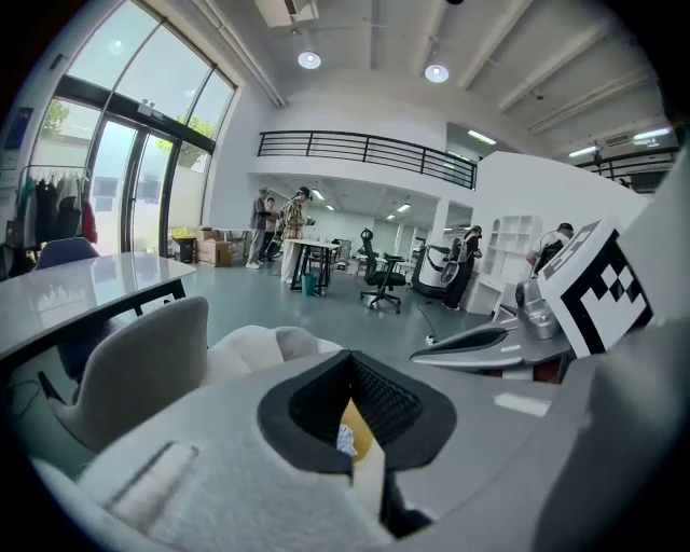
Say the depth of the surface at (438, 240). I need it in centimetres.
Depth: 368.8 centimetres.
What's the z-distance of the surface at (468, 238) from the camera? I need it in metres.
2.361 metres from the camera.
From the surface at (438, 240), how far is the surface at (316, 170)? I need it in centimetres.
About 341.2 centimetres, straight-line.
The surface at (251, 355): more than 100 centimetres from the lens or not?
No.
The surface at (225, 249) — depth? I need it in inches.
It's roughly 109.7 inches from the lens.
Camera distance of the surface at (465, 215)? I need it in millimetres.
Its depth is about 4309 millimetres.
